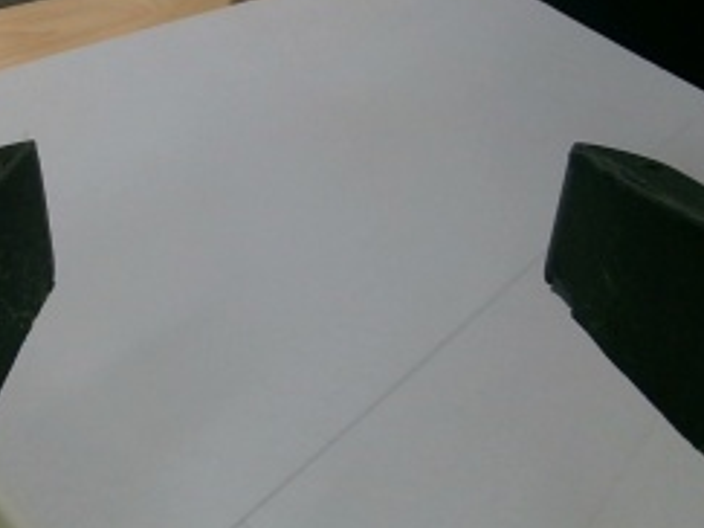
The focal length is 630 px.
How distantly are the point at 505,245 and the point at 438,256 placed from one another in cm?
4.7

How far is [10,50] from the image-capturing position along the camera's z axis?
40.9cm

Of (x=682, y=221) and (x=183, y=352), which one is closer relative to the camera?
(x=682, y=221)

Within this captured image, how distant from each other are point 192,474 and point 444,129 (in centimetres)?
29.5

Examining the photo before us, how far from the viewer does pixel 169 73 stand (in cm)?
40.1

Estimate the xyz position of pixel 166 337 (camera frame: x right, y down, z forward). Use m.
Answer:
(-0.083, 0.033, 0.273)

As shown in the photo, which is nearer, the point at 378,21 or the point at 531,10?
the point at 378,21

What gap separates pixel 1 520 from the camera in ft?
0.428

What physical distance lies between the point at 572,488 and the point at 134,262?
220 mm

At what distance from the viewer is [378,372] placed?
296 millimetres

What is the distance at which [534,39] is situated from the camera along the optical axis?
1.906 feet

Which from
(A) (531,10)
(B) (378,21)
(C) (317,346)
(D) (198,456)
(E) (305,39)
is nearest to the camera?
(D) (198,456)

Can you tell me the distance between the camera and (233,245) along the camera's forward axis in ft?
1.049

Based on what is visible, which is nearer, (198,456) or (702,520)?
(198,456)

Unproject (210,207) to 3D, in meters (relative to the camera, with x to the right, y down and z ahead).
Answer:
(-0.077, -0.031, 0.332)

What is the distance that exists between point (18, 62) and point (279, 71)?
183 millimetres

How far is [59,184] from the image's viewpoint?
31.3 centimetres

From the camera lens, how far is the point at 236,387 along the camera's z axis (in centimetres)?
26.8

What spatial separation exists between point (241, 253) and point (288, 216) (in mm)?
40

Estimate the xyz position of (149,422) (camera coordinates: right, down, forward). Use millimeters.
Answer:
(-82, 63, 246)

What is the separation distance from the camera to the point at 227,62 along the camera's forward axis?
427mm

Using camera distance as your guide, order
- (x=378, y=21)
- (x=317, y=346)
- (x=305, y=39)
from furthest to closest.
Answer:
(x=378, y=21) > (x=305, y=39) > (x=317, y=346)
